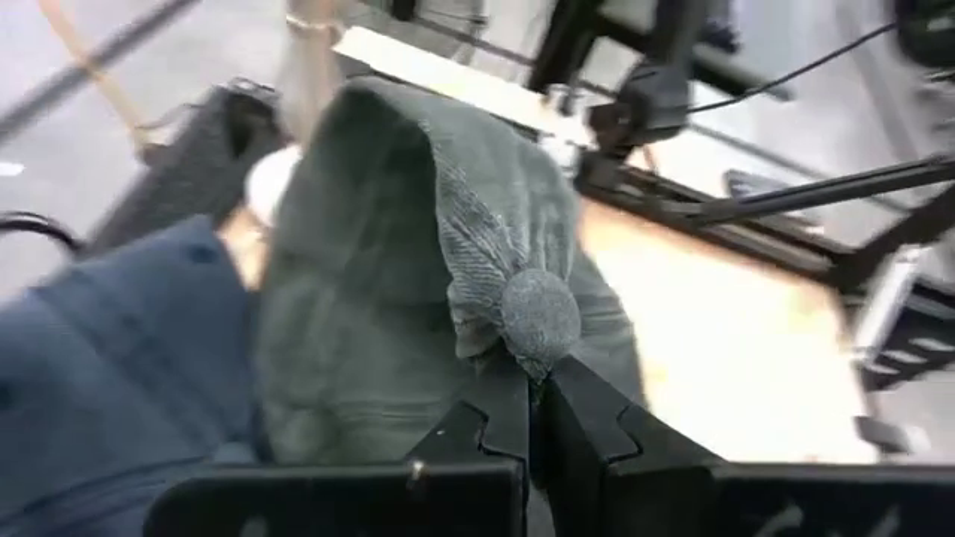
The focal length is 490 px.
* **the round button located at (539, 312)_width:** 1.5 cm
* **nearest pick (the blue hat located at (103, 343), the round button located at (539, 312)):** The round button
